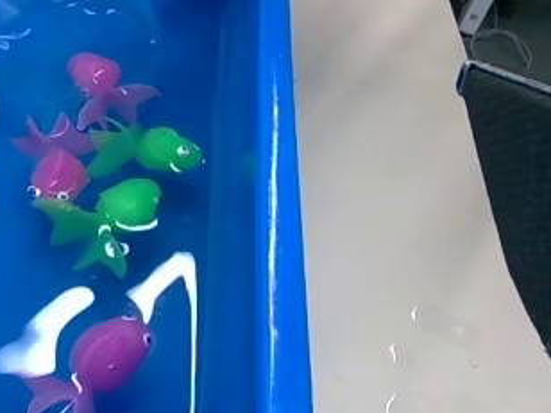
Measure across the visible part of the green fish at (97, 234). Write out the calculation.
Physical size: about 3.4 cm
Opposite edges: (52, 244), (155, 222)
Size in pixels = sqrt((155 - 52)^2 + (244 - 222)^2) = 105 px
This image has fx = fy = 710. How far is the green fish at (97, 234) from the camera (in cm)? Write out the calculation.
Distance = focal length * physical size / size in pixels = 710 * 3.4 / 105 = 23.0 cm
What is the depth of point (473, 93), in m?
0.10
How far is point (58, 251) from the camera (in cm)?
22.7
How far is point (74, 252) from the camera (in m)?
0.23
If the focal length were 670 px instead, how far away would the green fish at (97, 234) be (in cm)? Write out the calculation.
Distance = focal length * physical size / size in pixels = 670 * 3.4 / 105 = 21.7 cm
